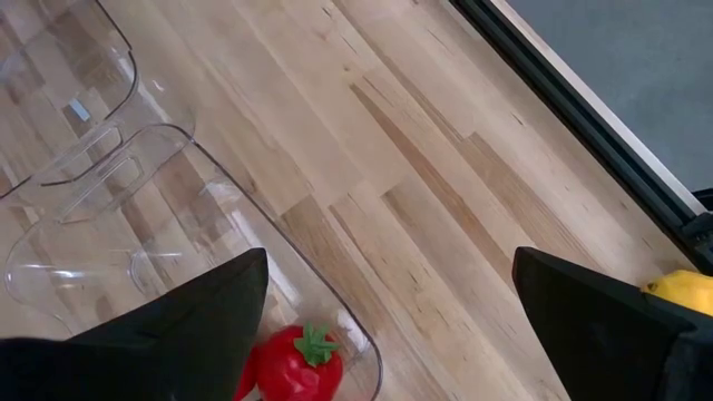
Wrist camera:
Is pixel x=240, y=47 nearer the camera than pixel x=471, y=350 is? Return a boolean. False
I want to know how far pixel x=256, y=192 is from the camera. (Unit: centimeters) 36.4 cm
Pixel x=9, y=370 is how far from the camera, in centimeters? 3.6 cm
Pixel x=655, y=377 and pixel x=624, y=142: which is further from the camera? Pixel x=624, y=142
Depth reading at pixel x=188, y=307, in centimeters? 6.8 cm
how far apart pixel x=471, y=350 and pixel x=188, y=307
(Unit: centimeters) 30.6 cm
